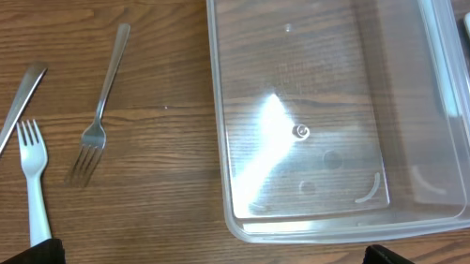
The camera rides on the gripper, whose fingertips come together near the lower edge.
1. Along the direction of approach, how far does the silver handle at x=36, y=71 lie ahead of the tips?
0.250 m
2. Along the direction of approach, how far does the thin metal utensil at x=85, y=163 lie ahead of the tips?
0.192 m
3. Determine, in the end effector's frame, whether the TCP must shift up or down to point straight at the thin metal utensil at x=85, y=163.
Down
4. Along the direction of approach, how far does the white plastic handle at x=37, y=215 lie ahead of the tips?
0.156 m
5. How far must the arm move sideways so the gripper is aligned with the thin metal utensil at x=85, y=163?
Left: 0.127 m
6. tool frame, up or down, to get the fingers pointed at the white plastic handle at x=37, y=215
Down
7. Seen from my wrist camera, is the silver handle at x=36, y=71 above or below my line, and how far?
Up: 0.003 m
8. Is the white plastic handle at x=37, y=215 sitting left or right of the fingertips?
Left
